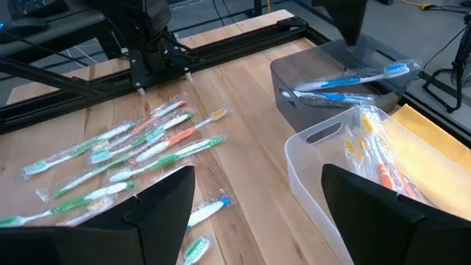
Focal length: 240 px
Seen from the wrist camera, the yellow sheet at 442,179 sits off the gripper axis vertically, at 10.9 centimetres down.
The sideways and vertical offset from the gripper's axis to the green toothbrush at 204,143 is 6.9 centimetres left and 10.0 centimetres down.
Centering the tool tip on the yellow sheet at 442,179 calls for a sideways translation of 25.2 centimetres right.
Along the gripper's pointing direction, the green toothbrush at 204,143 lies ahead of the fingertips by 26.4 centimetres.
